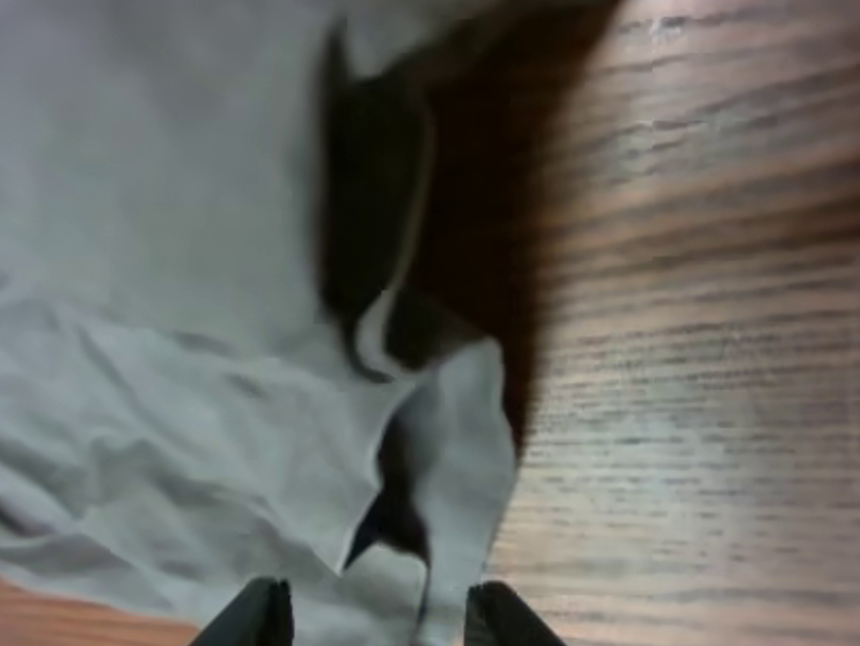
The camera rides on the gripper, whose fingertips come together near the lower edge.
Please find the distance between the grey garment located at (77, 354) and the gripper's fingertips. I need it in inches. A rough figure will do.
5
